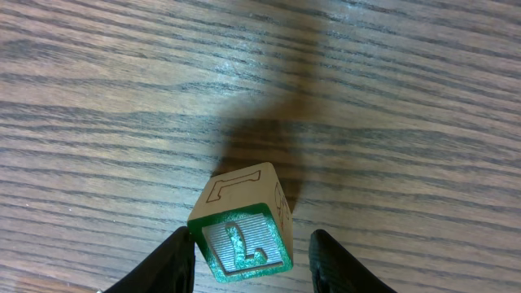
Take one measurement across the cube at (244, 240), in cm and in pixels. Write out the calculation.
Actual size: about 4.0 cm
Opposite edges: (226, 174), (255, 276)
Size in pixels = sqrt((255 - 226)^2 + (276 - 174)^2) = 106 px
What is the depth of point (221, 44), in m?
0.093
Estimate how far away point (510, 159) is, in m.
0.098
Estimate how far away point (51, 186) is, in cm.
12.3
